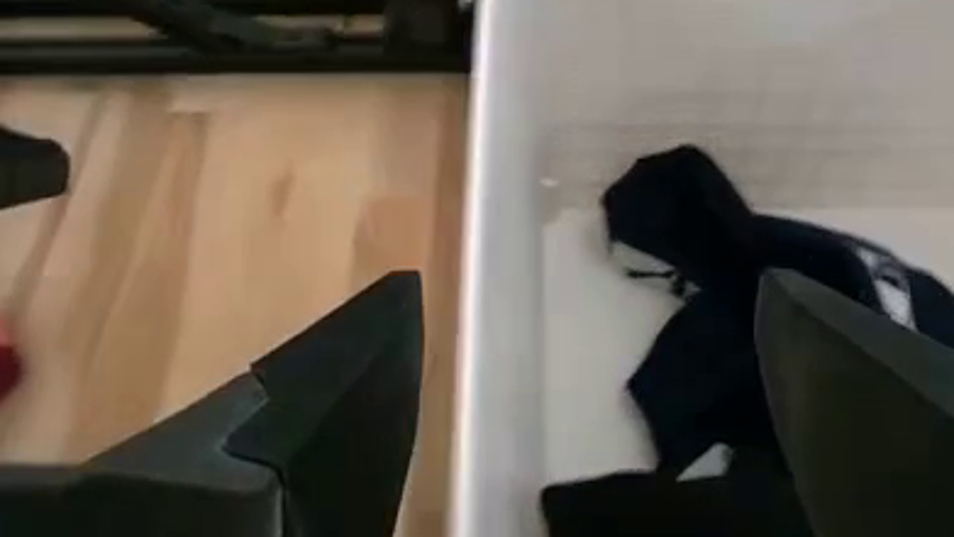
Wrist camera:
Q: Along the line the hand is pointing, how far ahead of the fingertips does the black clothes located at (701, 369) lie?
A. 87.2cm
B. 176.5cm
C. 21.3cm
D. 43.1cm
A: C
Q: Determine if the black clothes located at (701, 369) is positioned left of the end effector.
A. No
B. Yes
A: A
